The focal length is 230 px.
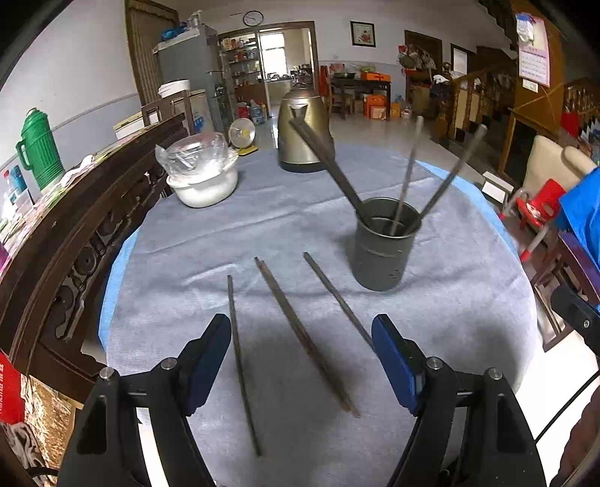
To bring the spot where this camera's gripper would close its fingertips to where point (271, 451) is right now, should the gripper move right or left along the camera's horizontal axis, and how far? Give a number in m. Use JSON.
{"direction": "left", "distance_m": 0.027}

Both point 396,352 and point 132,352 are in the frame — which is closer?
point 396,352

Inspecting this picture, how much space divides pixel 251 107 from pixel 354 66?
208.5 centimetres

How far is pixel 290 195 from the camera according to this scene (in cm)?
48.8

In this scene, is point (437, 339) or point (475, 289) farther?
point (475, 289)

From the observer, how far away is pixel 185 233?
434 mm

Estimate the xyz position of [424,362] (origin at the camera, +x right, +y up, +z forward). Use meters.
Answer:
(0.048, -0.040, 0.072)

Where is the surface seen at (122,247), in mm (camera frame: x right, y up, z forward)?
(-413, 23, 424)

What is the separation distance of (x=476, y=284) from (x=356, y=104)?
436.7 centimetres

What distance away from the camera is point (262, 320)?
284 mm

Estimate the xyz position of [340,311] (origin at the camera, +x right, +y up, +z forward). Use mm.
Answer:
(53, -69, 281)

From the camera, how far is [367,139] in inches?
96.81

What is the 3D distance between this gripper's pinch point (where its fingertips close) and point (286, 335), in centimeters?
15.0

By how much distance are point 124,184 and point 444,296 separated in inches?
28.17

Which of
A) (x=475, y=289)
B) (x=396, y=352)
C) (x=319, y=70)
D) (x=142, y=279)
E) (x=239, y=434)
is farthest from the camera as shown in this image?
(x=319, y=70)

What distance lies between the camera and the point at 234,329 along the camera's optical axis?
10.91 inches

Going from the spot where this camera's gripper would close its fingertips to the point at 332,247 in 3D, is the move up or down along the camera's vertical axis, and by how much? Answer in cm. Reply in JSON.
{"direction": "up", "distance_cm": 5.1}

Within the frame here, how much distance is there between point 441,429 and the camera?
1.65 inches

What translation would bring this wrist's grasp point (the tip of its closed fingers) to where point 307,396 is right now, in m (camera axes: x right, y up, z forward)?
(0.010, -0.113, 0.082)

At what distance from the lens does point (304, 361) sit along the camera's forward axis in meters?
0.24

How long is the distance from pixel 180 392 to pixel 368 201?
0.28 meters

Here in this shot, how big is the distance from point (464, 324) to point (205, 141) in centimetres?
56.1

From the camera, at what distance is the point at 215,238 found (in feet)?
1.35

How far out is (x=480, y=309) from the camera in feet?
0.81

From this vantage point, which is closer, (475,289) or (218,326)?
(218,326)

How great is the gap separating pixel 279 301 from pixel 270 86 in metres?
4.99

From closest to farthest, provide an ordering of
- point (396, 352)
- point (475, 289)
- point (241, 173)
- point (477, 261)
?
point (396, 352) < point (475, 289) < point (477, 261) < point (241, 173)
